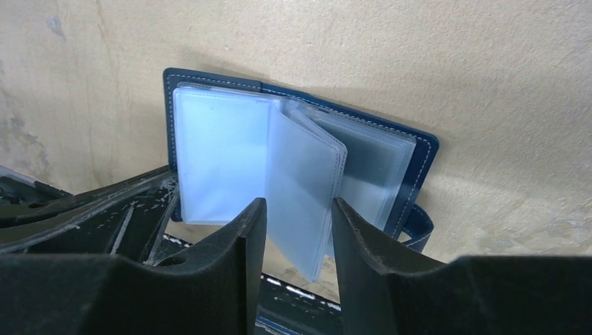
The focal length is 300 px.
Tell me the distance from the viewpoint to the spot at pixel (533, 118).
13.3 centimeters

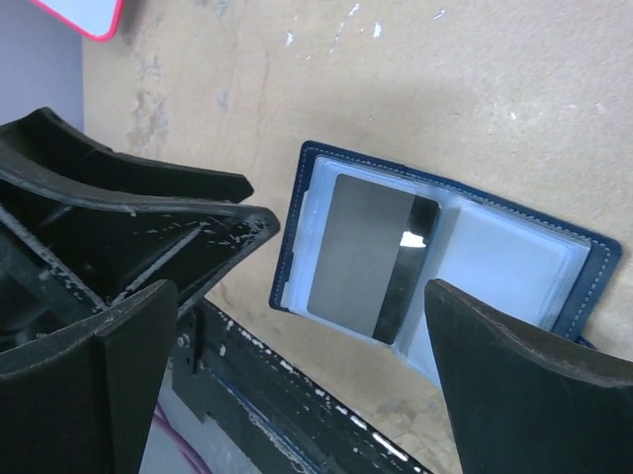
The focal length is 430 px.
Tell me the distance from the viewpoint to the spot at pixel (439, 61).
21.1 centimeters

